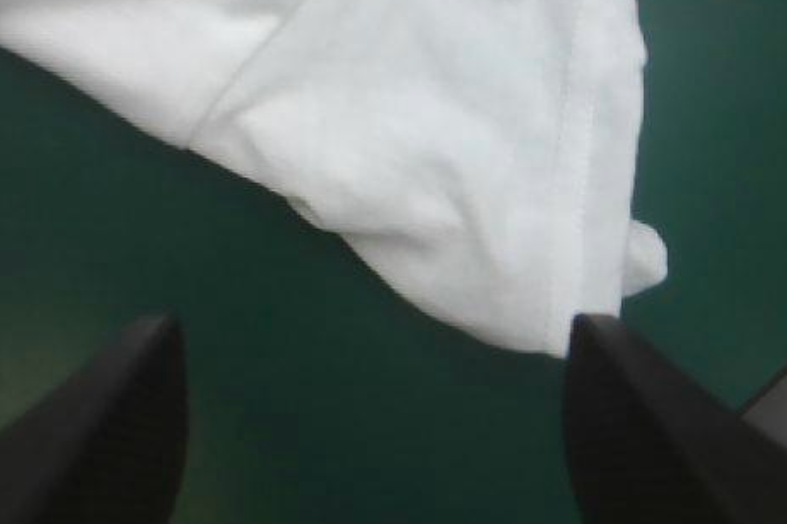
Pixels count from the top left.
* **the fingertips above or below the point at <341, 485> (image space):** above
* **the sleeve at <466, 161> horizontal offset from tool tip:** right 2.3 centimeters
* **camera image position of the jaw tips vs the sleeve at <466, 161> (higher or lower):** lower
